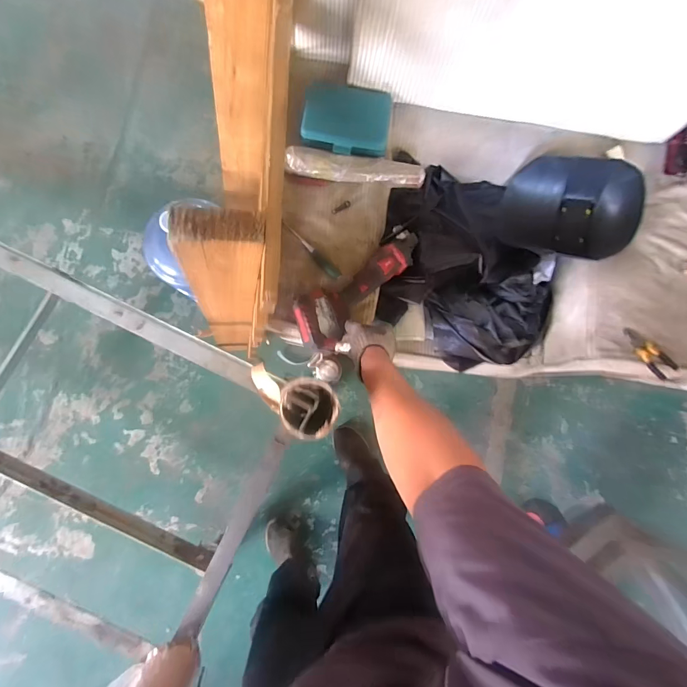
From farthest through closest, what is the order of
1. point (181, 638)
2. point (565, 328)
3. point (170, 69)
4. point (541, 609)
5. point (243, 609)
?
point (170, 69) → point (243, 609) → point (565, 328) → point (181, 638) → point (541, 609)

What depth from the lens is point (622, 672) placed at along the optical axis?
16.0 centimetres

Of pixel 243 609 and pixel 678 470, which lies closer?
pixel 243 609

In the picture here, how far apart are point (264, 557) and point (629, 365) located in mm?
1240

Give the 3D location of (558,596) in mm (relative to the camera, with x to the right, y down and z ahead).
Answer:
(121, 143, 204)

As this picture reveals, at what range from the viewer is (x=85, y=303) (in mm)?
765

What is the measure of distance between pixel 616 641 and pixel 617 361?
89.1 centimetres

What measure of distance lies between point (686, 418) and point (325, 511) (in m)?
1.495

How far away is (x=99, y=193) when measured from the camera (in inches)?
51.06

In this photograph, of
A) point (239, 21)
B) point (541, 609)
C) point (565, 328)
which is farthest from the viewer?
point (565, 328)

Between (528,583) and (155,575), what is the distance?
53.09 inches

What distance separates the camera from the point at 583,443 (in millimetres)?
1425

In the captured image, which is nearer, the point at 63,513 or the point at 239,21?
the point at 239,21

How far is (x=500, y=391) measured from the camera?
139.7 cm

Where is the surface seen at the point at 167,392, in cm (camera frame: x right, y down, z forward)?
(-63.4, 17.7, 129.4)

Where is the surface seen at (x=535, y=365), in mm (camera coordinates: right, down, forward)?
(572, 66, 1073)

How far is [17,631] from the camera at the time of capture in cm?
113.8

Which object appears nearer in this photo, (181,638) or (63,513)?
(181,638)

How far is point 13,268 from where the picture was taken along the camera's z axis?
0.778 metres

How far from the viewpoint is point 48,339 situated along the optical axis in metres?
1.243

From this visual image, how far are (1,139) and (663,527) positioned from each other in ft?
9.413

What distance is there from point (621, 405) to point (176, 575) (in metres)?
1.735

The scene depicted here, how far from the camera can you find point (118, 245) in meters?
1.320
